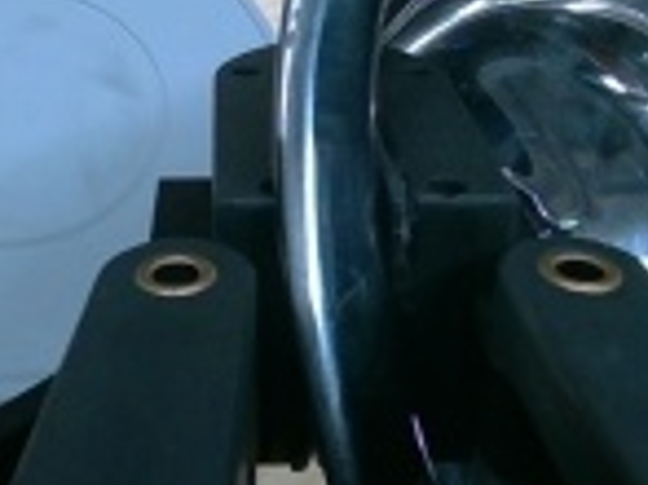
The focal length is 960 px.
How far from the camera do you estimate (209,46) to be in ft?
0.913

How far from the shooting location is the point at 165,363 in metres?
0.067

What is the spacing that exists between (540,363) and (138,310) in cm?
2.9

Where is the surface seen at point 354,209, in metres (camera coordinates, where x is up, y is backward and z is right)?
(0.003, -0.081, 0.002)

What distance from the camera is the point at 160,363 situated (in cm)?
6.7

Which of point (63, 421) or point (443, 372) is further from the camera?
point (443, 372)

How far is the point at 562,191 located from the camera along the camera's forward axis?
0.160m

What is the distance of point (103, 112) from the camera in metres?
0.261

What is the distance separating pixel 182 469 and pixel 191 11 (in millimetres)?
242

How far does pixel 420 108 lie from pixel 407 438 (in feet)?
0.112

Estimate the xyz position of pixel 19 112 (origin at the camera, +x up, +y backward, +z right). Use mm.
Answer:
(36, -255, -83)

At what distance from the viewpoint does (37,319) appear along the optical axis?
23.3 cm

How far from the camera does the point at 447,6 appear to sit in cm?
14.7

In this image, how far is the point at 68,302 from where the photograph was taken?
0.775ft

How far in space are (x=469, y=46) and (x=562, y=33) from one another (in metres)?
0.018

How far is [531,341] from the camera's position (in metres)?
0.070

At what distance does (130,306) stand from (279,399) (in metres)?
0.017

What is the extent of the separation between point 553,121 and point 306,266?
3.63 inches

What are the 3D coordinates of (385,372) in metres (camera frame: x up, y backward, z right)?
(-0.010, -0.080, 0.005)
